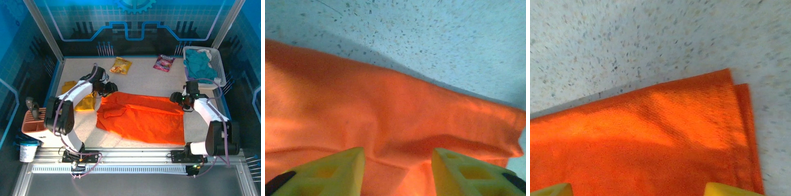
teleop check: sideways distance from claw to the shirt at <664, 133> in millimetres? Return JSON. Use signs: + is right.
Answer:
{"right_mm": 20}
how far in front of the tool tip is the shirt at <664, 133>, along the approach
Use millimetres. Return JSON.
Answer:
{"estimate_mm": 58}
